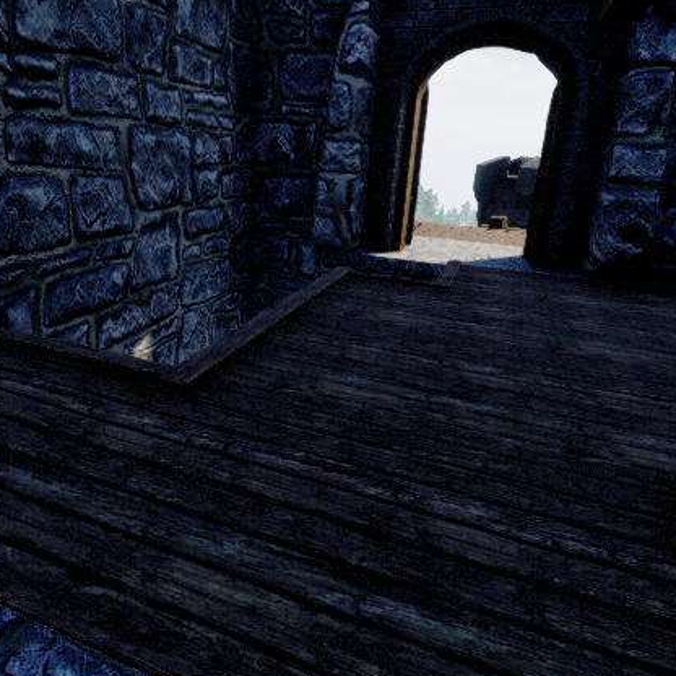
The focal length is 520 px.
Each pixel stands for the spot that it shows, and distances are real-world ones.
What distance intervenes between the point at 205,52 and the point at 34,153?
2758 millimetres

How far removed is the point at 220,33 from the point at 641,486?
6.06 m

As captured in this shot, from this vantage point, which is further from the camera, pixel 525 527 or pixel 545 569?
pixel 525 527

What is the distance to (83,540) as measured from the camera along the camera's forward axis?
1702 millimetres

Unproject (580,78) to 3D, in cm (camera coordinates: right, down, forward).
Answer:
(270, -294, 598)

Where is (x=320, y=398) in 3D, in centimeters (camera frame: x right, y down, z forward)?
(-11, 32, 283)

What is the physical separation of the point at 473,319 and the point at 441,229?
5.60 meters

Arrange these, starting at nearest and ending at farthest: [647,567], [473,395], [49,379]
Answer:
[647,567], [49,379], [473,395]

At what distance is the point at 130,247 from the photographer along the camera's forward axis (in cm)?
500

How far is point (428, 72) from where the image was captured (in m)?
6.55

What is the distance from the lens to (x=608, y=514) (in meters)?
2.15

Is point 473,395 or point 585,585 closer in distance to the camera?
point 585,585

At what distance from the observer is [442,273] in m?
5.89

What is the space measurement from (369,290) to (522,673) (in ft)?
12.8

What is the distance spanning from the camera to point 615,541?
2.00 metres

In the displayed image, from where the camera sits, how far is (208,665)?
136 cm

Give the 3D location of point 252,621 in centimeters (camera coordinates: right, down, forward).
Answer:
(-25, 80, 150)

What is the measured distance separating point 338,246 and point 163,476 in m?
5.29

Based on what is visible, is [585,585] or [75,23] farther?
[75,23]

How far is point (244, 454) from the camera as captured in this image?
2269 millimetres

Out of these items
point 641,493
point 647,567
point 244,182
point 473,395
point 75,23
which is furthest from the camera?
point 244,182

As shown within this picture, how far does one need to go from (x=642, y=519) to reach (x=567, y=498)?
0.26 meters

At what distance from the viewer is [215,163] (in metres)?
6.24
